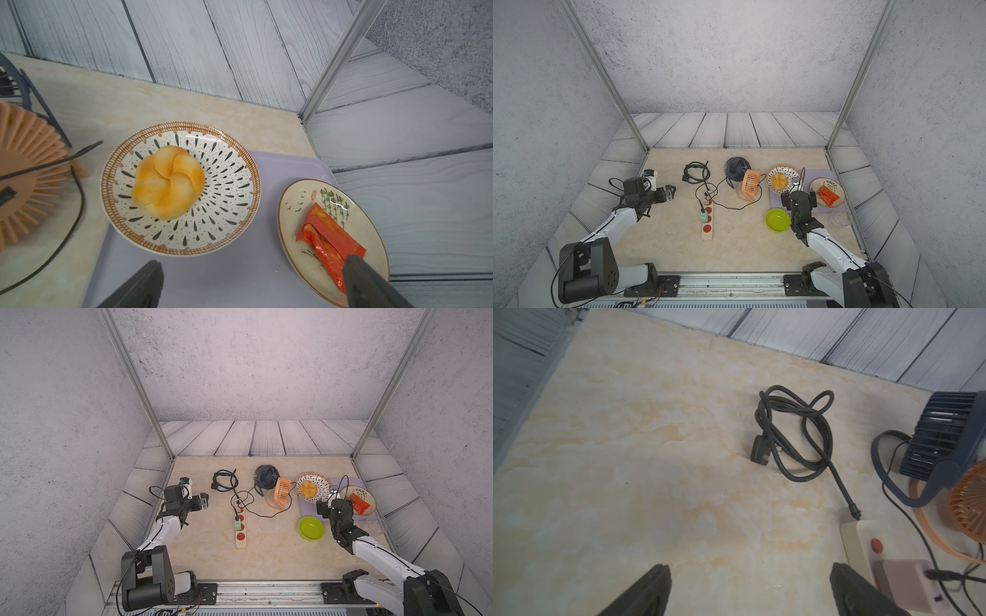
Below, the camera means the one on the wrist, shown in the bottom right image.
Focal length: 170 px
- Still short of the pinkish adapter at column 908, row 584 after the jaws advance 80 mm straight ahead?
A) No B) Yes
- A)
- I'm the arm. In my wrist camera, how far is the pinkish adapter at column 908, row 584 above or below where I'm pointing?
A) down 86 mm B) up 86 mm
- A)
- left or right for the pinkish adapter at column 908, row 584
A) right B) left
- A)
